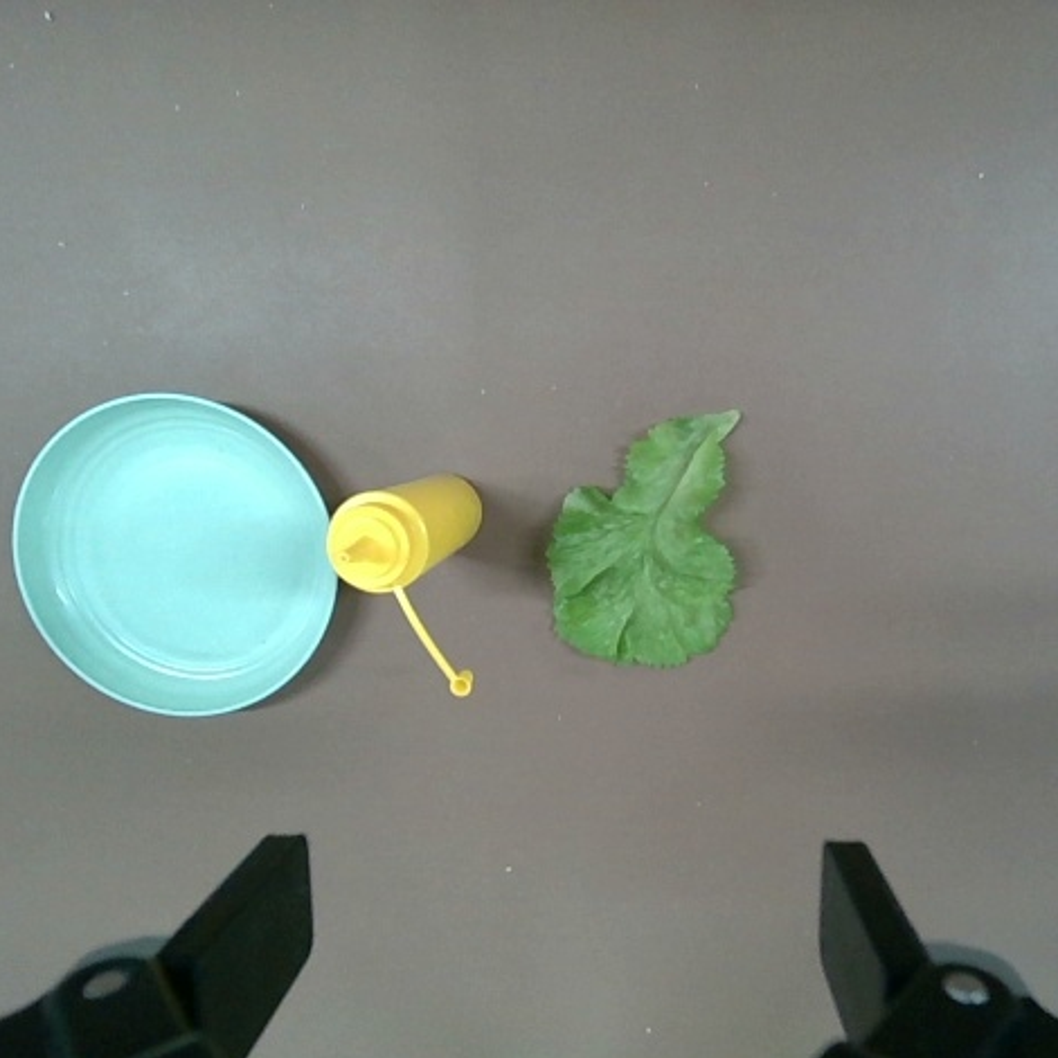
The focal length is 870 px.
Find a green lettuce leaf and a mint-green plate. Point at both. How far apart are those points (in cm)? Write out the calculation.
Green lettuce leaf: at (647, 554), depth ≈ 53.2 cm
Mint-green plate: at (172, 554), depth ≈ 54.2 cm
Gap in the image plane ≈ 29.7 cm
Depth gap = 54.2 - 53.2 = 1.0 cm
Total distance = sqrt(gap in the image plane^2 + depth gap^2) = sqrt(29.7^2 + 1.0^2) = 29.7 cm
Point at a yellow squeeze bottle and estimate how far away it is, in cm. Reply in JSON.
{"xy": [404, 534], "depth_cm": 39.2}
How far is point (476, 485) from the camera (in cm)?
53.6
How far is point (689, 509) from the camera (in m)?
0.522
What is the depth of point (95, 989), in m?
0.103
